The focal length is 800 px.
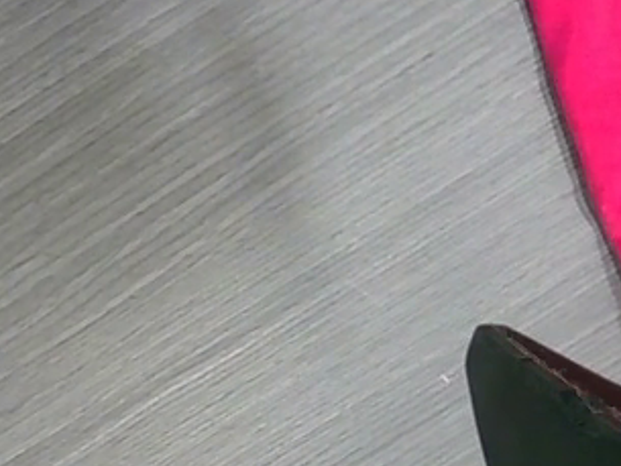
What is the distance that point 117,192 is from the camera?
24.5cm

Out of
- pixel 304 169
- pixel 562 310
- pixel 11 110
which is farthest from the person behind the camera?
pixel 562 310

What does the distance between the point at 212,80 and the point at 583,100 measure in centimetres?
11.7

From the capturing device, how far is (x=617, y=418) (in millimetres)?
99

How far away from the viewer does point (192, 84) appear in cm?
24.2

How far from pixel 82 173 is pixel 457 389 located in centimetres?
14.8

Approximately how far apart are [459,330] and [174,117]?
0.121 m

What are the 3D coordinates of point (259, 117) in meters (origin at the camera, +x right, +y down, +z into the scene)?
(-0.016, -0.036, 0.248)

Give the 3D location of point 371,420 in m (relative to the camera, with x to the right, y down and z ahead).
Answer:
(0.021, 0.066, 0.282)

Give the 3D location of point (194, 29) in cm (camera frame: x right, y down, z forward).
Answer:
(-3.5, -6.1, 23.8)

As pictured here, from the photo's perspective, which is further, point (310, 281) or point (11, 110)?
point (310, 281)

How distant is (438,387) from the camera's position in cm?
28.4

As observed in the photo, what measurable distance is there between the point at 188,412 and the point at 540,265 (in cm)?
13.0

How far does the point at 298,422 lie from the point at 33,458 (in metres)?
0.090

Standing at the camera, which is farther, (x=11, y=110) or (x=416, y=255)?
(x=416, y=255)

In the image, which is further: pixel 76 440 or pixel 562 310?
pixel 562 310

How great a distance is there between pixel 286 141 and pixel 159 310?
0.223 feet

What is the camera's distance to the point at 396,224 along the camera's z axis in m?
0.266

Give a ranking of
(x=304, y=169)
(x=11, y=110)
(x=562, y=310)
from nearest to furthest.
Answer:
(x=11, y=110)
(x=304, y=169)
(x=562, y=310)

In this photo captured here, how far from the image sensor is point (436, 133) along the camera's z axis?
0.855 feet

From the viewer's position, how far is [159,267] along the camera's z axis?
0.254m

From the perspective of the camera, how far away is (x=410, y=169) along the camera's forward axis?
262 millimetres

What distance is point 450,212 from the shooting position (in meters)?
0.268
